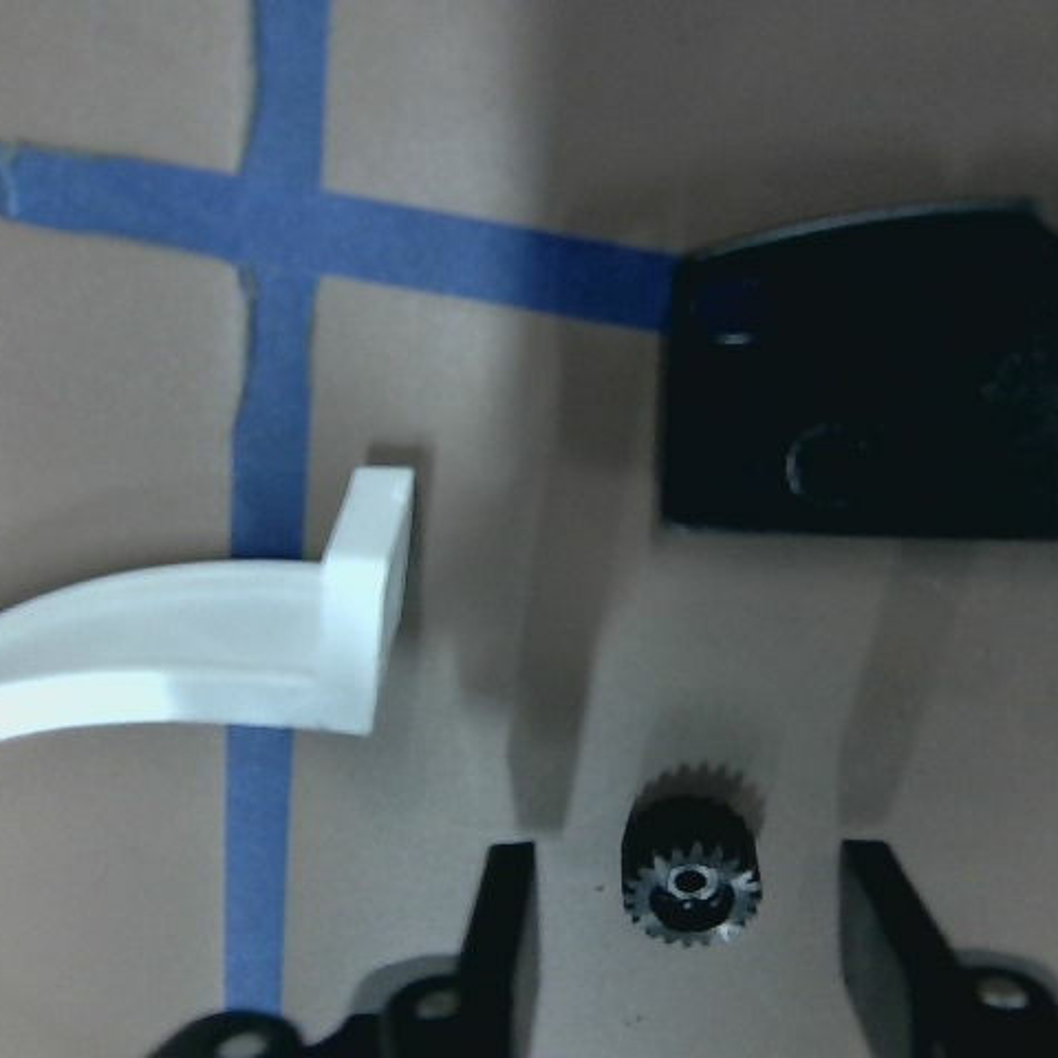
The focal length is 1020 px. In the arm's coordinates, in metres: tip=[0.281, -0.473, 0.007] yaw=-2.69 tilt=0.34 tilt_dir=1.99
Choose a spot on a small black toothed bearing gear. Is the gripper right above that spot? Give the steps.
Small black toothed bearing gear: at (693, 891)
Spot straight below the gripper: (685, 885)
Gap right in the picture ≈ 0.001 m
Gap up in the picture ≈ -0.002 m
Picture right, in the arm's axes = (cos(yaw), sin(yaw)) = (cos(-2.69), sin(-2.69)) = (-0.900, -0.436)
Picture up, in the arm's axes = (-sin(yaw), cos(yaw)) = (0.436, -0.900)
Move = gap right × picture right + gap up × picture up = 0.001 × (-0.900, -0.436) + (-0.002) × (0.436, -0.900) = (-0.002, 0.001) m
Target = tip + move = (0.281, -0.473) + (-0.002, 0.001) = (0.279, -0.472) m
Length of the move = √((-0.002)² + 0.001²) = 0.002 m
Lined up (within 0.02 m)? 0.002 < 0.02, so yes
